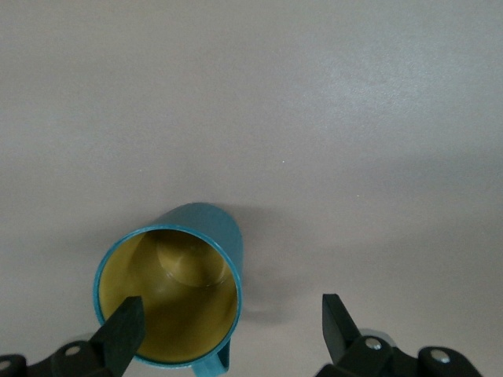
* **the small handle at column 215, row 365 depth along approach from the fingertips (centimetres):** 0.7
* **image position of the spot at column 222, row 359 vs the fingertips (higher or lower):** lower
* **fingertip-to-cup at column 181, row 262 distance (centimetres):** 10.4
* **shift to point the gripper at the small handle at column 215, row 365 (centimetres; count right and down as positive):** (-1.1, +4.4)
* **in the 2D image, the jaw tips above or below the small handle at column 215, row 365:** above
